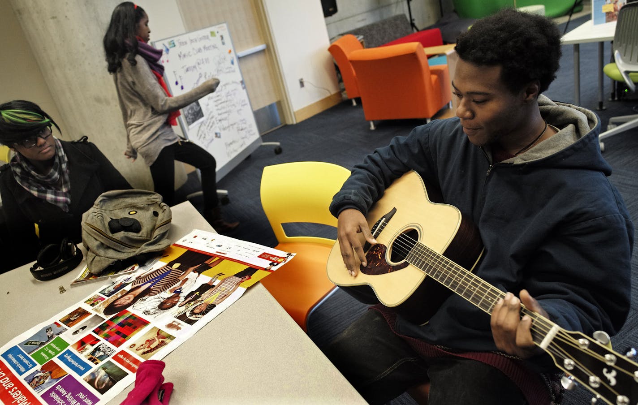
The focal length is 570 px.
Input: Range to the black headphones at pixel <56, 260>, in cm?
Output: 177.1 centimetres
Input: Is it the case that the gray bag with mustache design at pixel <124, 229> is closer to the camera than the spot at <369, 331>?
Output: No
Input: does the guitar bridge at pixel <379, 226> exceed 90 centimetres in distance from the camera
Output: Yes
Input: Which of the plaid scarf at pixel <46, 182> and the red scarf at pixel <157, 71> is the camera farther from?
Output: The red scarf
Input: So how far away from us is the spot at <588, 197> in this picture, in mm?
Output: 1187 millimetres
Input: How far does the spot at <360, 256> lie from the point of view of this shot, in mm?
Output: 1500 millimetres
